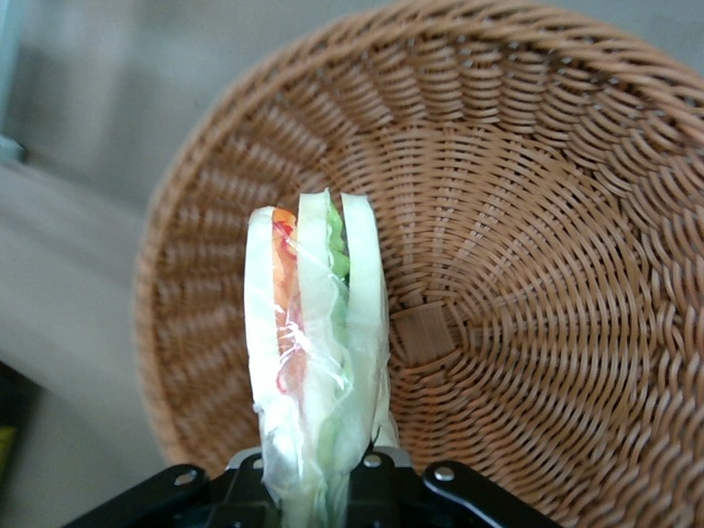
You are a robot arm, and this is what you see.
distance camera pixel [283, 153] The depth is 20.7 centimetres.
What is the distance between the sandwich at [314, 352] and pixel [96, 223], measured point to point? Best guess: 22.8 centimetres.
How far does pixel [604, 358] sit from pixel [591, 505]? It's about 7.2 centimetres.
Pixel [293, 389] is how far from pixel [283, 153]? Approximately 12.6 centimetres.
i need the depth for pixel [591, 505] Around 20.7 centimetres.
